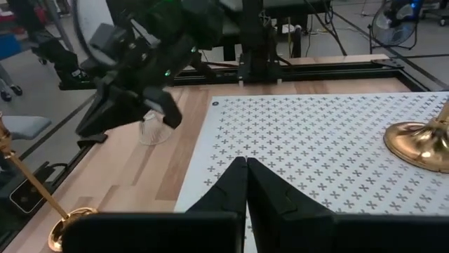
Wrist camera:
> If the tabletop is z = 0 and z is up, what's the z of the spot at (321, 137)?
It's 136 millimeters up.
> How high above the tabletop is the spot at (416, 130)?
It's 145 millimeters up.
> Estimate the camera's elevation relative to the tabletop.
It's 295 millimeters up.
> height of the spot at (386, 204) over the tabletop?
Its height is 138 millimeters.
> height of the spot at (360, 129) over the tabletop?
Its height is 136 millimeters.
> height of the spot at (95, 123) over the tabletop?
Its height is 133 millimeters.
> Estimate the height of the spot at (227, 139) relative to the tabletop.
Its height is 137 millimeters.
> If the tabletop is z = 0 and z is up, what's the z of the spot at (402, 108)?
Its height is 137 millimeters.
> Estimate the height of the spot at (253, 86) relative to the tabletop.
Its height is 0 millimeters.
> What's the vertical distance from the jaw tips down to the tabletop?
I'd estimate 213 millimeters.
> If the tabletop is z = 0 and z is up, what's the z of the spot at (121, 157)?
It's 0 millimeters up.
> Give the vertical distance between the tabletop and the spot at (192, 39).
Its height is 195 millimeters.
